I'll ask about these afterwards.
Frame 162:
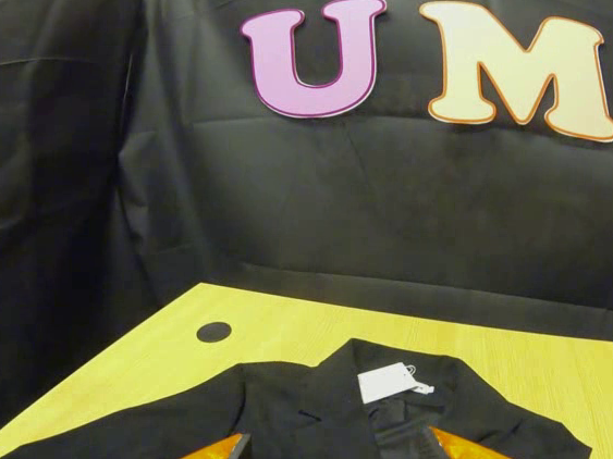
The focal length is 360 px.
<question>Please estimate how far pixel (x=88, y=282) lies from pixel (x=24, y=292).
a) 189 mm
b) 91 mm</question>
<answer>a)</answer>
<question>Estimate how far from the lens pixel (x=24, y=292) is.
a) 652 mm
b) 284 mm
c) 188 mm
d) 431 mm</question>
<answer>a)</answer>
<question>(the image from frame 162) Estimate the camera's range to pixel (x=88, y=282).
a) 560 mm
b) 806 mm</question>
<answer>b)</answer>
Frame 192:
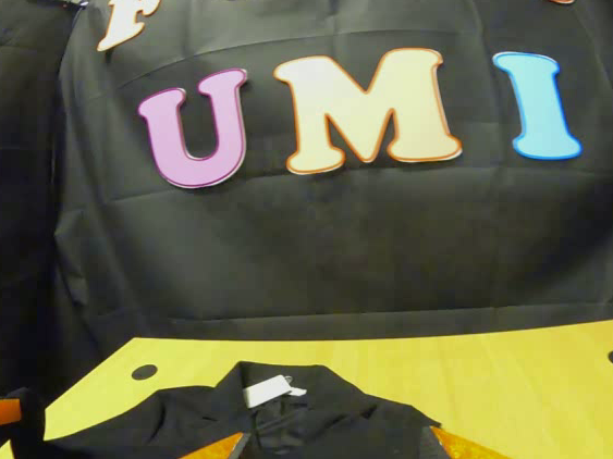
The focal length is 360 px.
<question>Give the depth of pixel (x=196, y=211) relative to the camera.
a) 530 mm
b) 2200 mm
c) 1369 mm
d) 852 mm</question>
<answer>d)</answer>
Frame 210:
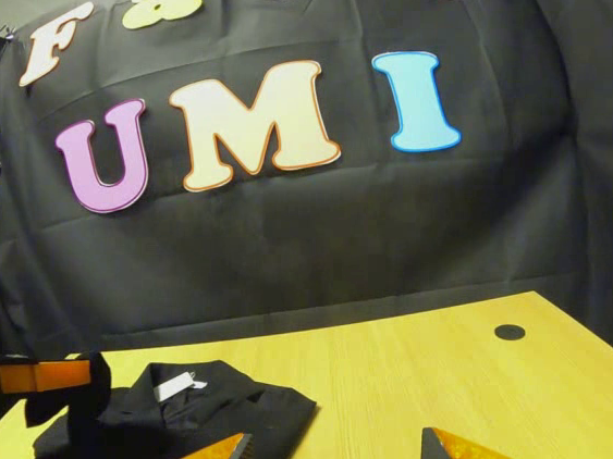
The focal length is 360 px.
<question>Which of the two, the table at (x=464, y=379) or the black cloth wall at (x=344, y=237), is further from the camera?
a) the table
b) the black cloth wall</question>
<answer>b)</answer>
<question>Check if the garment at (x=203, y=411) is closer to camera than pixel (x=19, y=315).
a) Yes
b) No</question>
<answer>a)</answer>
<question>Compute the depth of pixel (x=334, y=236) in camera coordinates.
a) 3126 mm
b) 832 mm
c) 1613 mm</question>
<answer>b)</answer>
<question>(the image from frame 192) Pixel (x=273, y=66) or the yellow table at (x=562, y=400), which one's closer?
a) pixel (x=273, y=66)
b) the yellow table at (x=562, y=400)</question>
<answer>b)</answer>
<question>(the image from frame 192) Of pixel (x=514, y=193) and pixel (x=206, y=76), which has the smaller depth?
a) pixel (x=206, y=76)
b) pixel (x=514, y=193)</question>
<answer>b)</answer>
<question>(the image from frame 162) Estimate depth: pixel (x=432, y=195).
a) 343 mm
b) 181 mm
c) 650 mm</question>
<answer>c)</answer>
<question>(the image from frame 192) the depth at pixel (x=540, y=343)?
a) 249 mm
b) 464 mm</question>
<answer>b)</answer>
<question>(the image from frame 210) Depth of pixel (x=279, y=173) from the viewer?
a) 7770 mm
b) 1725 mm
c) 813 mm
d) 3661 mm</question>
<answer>c)</answer>
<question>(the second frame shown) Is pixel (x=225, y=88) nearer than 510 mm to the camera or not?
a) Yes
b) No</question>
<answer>b)</answer>
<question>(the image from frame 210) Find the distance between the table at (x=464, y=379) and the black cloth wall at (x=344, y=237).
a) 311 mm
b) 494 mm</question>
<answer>b)</answer>
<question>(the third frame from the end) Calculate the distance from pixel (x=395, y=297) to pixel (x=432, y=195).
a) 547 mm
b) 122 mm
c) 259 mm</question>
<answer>c)</answer>
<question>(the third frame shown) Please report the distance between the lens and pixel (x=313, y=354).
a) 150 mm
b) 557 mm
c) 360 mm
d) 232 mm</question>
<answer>b)</answer>
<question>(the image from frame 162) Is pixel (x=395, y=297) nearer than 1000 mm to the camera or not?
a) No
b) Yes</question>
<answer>b)</answer>
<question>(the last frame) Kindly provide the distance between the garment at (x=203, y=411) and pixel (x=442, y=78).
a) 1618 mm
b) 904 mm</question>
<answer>b)</answer>
